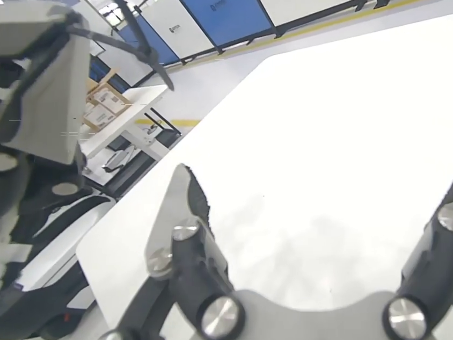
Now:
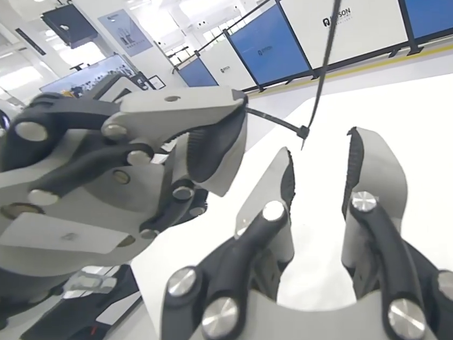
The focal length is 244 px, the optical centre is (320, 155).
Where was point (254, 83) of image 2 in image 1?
[211, 44]
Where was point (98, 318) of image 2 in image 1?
[69, 305]
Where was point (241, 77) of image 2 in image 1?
[194, 37]
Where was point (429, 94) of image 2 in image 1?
[393, 44]
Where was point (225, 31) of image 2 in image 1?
out of view
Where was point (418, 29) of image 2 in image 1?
out of view
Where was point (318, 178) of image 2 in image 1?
[277, 142]
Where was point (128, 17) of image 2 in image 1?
out of view
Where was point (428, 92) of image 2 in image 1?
[392, 42]
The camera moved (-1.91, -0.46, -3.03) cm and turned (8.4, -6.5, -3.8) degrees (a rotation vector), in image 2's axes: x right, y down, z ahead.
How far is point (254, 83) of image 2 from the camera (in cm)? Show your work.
In image 1: (211, 44)
Lens distortion: small
With the camera's turn undone = (211, 44) rotated by (-8.4, 6.5, 3.8) degrees = (253, 83)
Parallax in x = 253 - 254 = -1 px, too small to triangulate
Depth ≈ 389.1 cm
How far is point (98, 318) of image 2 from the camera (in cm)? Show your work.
In image 1: (69, 305)
Lens distortion: too large to triangulate
Depth ≈ 130.4 cm
